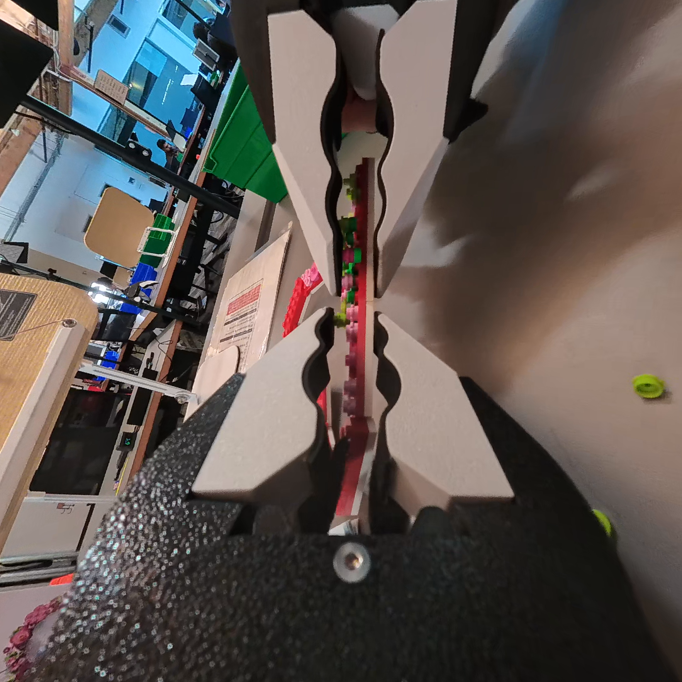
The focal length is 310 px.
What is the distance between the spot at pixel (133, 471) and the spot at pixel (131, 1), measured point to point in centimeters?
The direct distance between the spot at pixel (133, 471) and the spot at pixel (131, 1) works out to 749 centimetres.
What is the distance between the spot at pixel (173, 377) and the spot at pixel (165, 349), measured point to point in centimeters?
The direct distance between the spot at pixel (173, 377) and the spot at pixel (165, 349) works out to 14 centimetres.
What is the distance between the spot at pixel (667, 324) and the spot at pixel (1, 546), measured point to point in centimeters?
The direct distance between the spot at pixel (667, 324) and the spot at pixel (1, 546) works out to 44 centimetres.
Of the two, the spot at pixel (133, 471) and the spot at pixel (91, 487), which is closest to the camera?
Of the spot at pixel (133, 471) and the spot at pixel (91, 487), the camera is closer to the spot at pixel (133, 471).
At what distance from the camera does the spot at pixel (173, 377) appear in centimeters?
From the viewpoint of this photo, the spot at pixel (173, 377) is 152 centimetres away.
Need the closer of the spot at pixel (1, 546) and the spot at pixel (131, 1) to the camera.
Depth-wise, of the spot at pixel (1, 546) and the spot at pixel (131, 1), the nearer is the spot at pixel (1, 546).
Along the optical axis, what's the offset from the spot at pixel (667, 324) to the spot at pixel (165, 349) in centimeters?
The depth offset of the spot at pixel (165, 349) relative to the spot at pixel (667, 324) is 138 centimetres.
